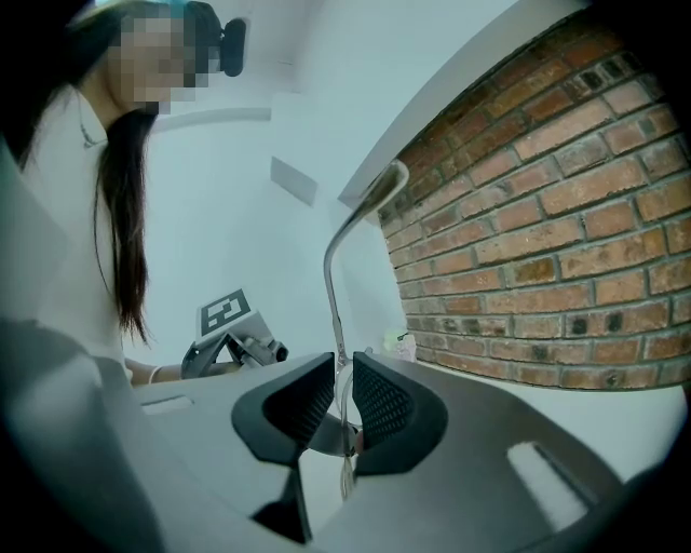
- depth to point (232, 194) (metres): 0.541
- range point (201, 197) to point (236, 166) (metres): 0.203
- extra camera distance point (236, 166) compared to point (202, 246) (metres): 0.085
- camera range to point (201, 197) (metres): 0.497
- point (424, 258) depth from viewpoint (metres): 0.475
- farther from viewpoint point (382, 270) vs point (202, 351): point (382, 270)
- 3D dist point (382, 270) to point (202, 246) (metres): 0.680
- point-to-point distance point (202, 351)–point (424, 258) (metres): 0.532
